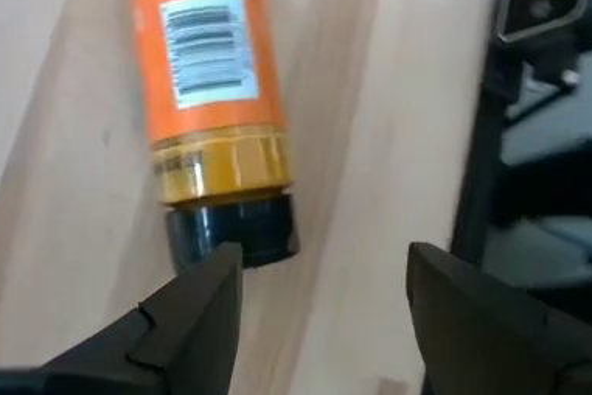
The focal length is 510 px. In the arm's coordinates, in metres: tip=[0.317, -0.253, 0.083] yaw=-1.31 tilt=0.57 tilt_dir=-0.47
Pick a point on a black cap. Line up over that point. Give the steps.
Black cap: at (233, 227)
Spot straight below the gripper: (251, 247)
Error right in the image ≈ -0.005 m
Error up in the image ≈ 0.007 m
Image right, in the arm's axes = (cos(yaw), sin(yaw)) = (cos(-1.31), sin(-1.31)) = (0.258, -0.966)
Image up, in the arm's axes = (-sin(yaw), cos(yaw)) = (0.966, 0.258)
Move = error right · image right + error up · image up = -0.005 · (0.258, -0.966) + 0.007 · (0.966, 0.258) = (0.005, 0.007) m
Target = tip + move = (0.317, -0.253) + (0.005, 0.007) = (0.322, -0.246) m
Distance to move = √(0.005² + 0.007²) = 0.009 m
Lined up to begin with (within 0.02 m)? 0.009 < 0.02, so yes
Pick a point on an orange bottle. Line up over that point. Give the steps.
Orange bottle: at (208, 61)
Spot straight below the gripper: (251, 247)
Error right in the image ≈ -0.014 m
Error up in the image ≈ 0.057 m
Image right, in the arm's axes = (cos(yaw), sin(yaw)) = (cos(-1.31), sin(-1.31)) = (0.258, -0.966)
Image up, in the arm's axes = (-sin(yaw), cos(yaw)) = (0.966, 0.258)
Move = error right · image right + error up · image up = -0.014 · (0.258, -0.966) + 0.057 · (0.966, 0.258) = (0.051, 0.028) m
Target = tip + move = (0.317, -0.253) + (0.051, 0.028) = (0.368, -0.225) m
Distance to move = √(0.051² + 0.028²) = 0.058 m
Lined up to begin with (within 0.02 m)? 0.058 ≥ 0.02, so no
